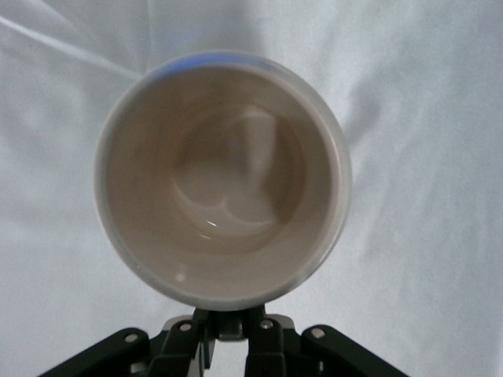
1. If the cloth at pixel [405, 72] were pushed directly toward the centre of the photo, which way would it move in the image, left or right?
left
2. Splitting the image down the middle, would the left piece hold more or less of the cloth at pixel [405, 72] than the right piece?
less
